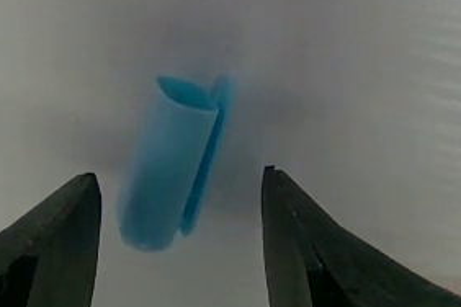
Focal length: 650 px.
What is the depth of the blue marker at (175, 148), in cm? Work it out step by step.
Real span ≈ 4.1 cm
Opposite edges: (146, 249), (194, 84)
Span in the image = sqrt((194 - 146)^2 + (249 - 84)^2) = 172 px
Distance from the camera = focal length * real span / span in the image = 650 * 4.1 / 172 = 15.5 cm
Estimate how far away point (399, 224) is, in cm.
15.9
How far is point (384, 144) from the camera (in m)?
0.156
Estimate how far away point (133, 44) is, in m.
0.169
